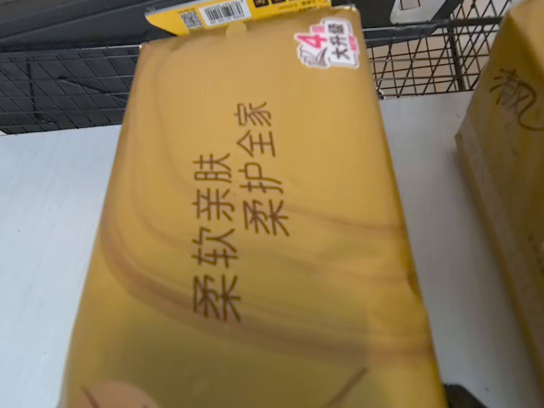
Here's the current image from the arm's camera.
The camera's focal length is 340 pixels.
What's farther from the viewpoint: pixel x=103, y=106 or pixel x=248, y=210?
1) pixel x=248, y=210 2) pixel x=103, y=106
2
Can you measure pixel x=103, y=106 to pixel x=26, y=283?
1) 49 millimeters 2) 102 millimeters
2
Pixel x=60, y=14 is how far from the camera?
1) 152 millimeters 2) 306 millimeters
1
